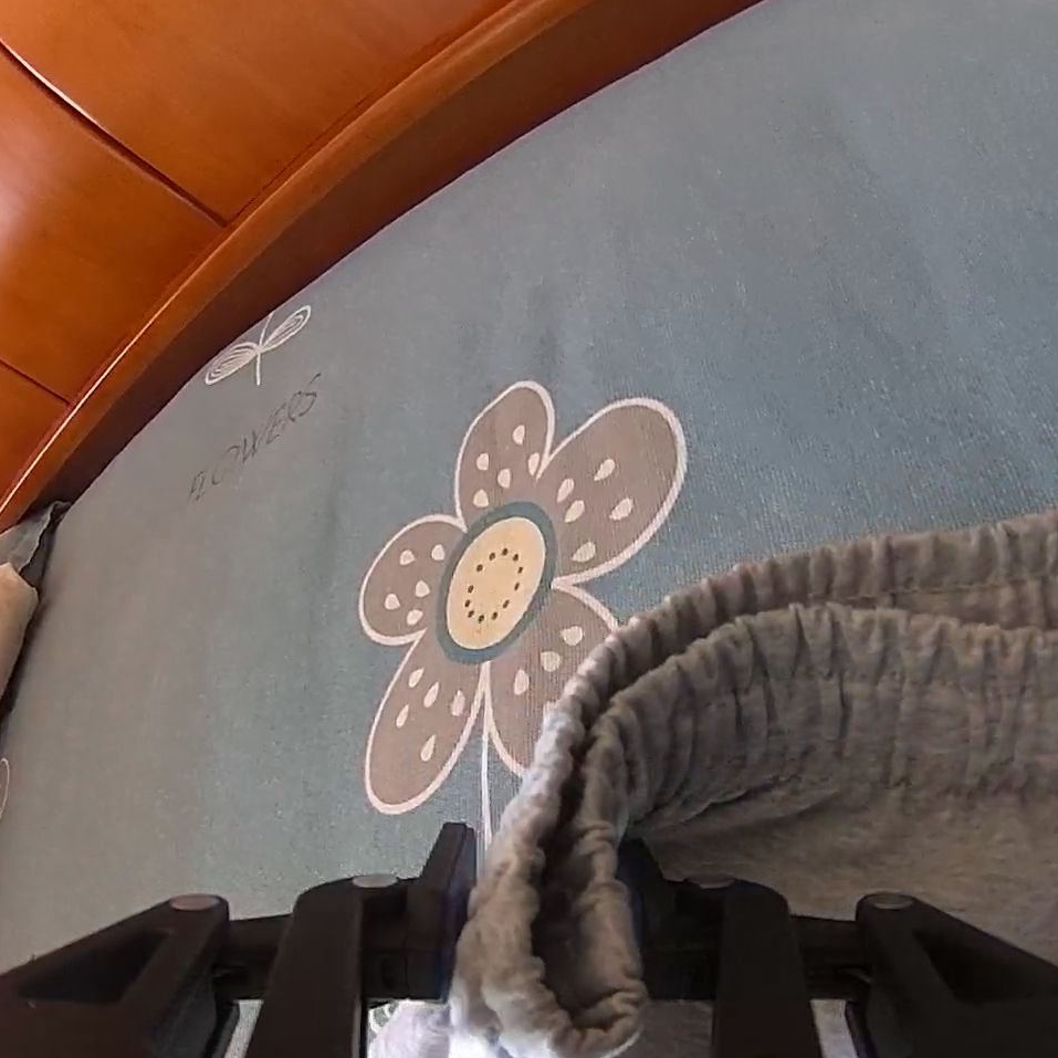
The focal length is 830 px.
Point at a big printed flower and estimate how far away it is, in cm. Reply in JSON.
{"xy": [494, 619], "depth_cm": 26.6}
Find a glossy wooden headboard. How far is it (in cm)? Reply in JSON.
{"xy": [2, 165], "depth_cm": 42.1}
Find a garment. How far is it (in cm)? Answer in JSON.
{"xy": [881, 714], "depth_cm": 12.3}
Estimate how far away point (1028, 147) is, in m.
0.192
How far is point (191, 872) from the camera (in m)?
0.329
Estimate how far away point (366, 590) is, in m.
0.320
